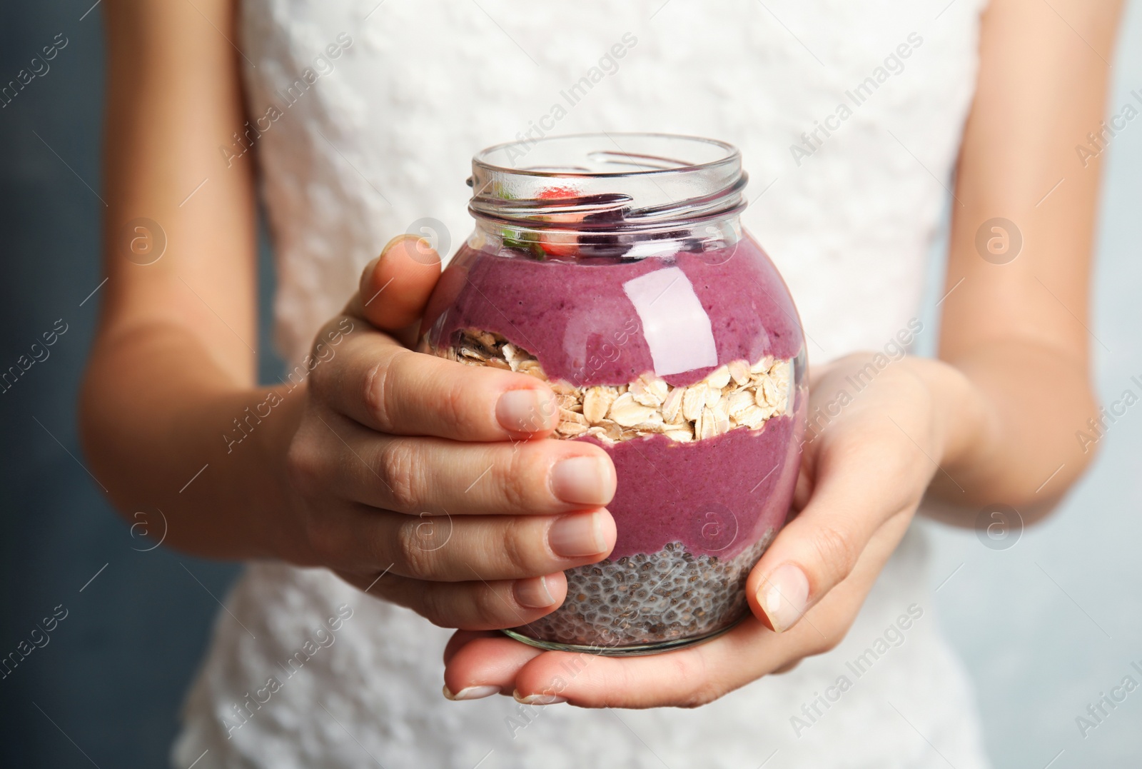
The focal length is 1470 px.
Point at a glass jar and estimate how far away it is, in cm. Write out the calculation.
Position in the image: (641, 367)
Endpoints: (582, 138), (709, 637)
Size in pixels = sqrt((709 - 582)**2 + (637 - 138)**2) = 515 px
Actual size ~ 12.0 cm
Distance from the camera = focal length * actual size / size in pixels = 1470 * 12.0 / 515 = 34.3 cm
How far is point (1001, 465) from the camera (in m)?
0.479
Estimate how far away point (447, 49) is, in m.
0.478
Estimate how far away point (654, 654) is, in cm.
36.5
